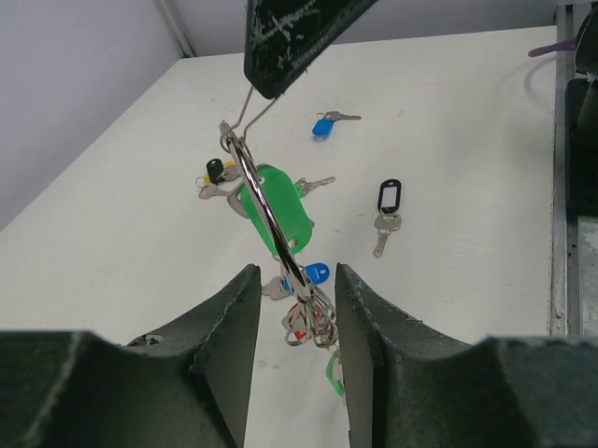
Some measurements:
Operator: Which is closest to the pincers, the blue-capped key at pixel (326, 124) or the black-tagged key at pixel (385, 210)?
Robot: black-tagged key
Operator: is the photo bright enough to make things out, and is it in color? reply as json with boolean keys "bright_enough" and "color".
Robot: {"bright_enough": true, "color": true}
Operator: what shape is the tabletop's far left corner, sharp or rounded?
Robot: rounded
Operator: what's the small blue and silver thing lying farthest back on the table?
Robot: it's a key with a blue head.
